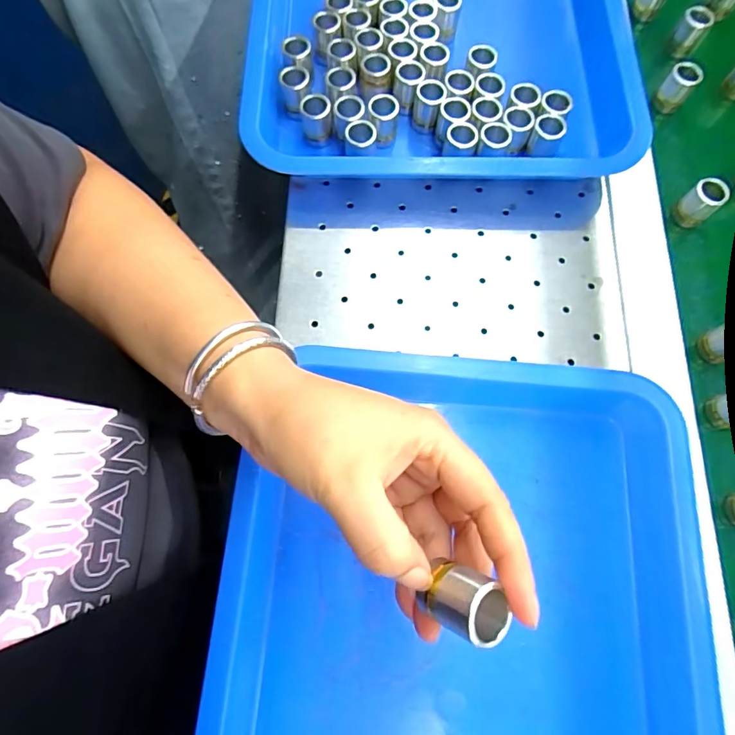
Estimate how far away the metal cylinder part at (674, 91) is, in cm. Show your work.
Edges: (696, 64), (655, 110)
Real span ≈ 5.0 cm
Apparent span = sqrt((696 - 655)^2 + (110 - 64)^2) = 62 px
Focal length ≈ 470 px
Depth = focal length * real span / apparent span = 470 * 5.0 / 62 = 37.9 cm
